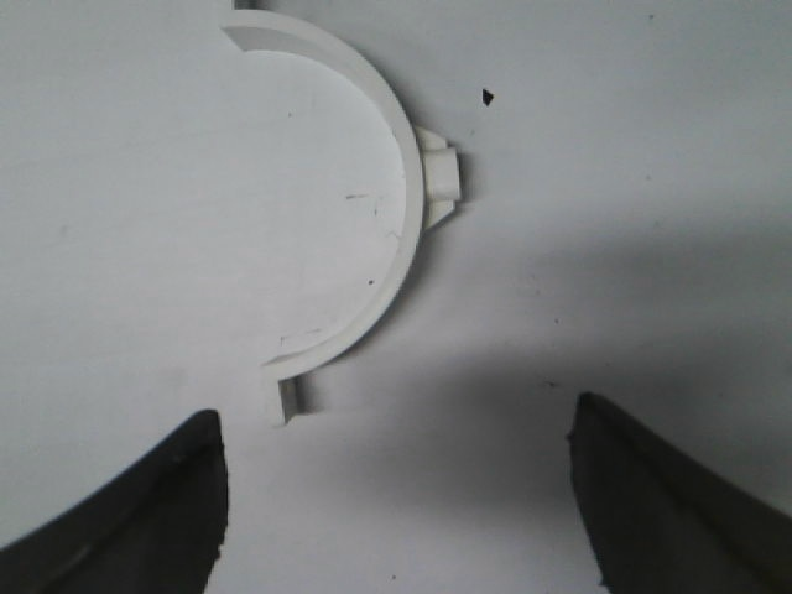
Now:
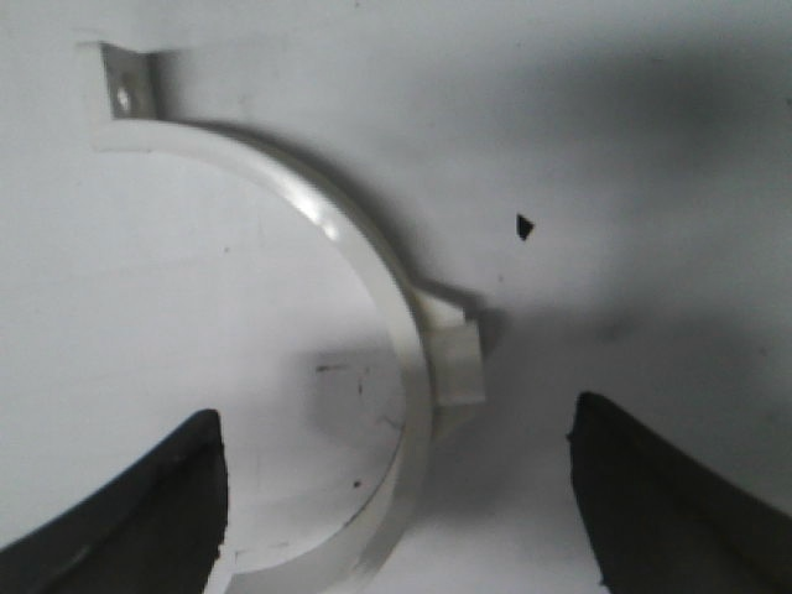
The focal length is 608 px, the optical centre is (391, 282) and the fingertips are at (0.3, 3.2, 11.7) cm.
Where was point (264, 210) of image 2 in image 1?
[319, 85]
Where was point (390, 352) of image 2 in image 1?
[398, 182]
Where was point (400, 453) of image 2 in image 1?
[400, 251]
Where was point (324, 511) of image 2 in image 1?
[347, 303]
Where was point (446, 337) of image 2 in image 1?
[434, 154]
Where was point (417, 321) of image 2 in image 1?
[416, 142]
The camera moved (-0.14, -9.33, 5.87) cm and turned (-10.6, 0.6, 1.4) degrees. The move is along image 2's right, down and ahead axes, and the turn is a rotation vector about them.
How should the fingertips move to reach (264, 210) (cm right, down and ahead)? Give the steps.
In image 1: (319, 85)
Lens distortion: small
Corrected for the turn = (319, 85) rotated by (10.6, -0.6, -1.4) degrees = (300, -47)
Disparity in y = -47 - 210 = -257 px
Pixels from centre = -47 - 282 = -329 px
Depth = (focal length * move down - pixels from centre * move ahead) / disparity = (608 * (-9.33) - (-329) * 5.87) / (-257) = (-5672.64 - (-1931.23)) / (-257) = -3741.41 / (-257) = 14.6 cm
Right of the camera = (x - centre x) * depth / focal length = (264 - 391) * 14.6 / 608 = -3.0 cm
Down from the camera = (y - centre y) * depth / focal length = (210 - 282) * 14.6 / 608 = -1.7 cm
Offset = (right, down, depth) - fingertips = (-3.0, -1.7, 14.6) - (0.3, 3.2, 11.7) = (-3.3, -4.9, 2.9) cm
Between the fingers? no
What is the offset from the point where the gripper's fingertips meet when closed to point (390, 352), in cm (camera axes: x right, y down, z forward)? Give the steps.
In image 1: (398, 182)
Lens distortion: small
Corrected for the turn = (398, 182) rotated by (10.6, -0.6, -1.4) degrees = (388, 61)
Disparity in y = 61 - 352 = -291 px
Pixels from centre = 61 - 282 = -221 px
Depth = (focal length * move down - pixels from centre * move ahead) / disparity = (608 * (-9.33) - (-221) * 5.87) / (-291) = (-5672.64 - (-1297.27)) / (-291) = -4375.37 / (-291) = 15.0 cm
Right of the camera = (x - centre x) * depth / focal length = (390 - 391) * 15.0 / 608 = 0.0 cm
Down from the camera = (y - centre y) * depth / focal length = (352 - 282) * 15.0 / 608 = 1.7 cm
Offset = (right, down, depth) - fingertips = (0.0, 1.7, 15.0) - (0.3, 3.2, 11.7) = (-0.3, -1.5, 3.3) cm
Between the fingers? no
